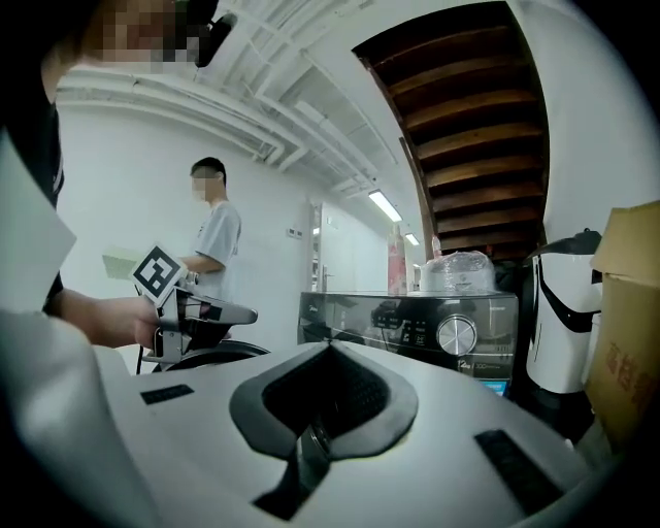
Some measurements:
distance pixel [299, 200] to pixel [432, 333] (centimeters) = 196
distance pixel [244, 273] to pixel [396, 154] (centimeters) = 207
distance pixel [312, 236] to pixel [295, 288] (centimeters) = 69
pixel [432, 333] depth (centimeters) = 23
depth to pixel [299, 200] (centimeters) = 185
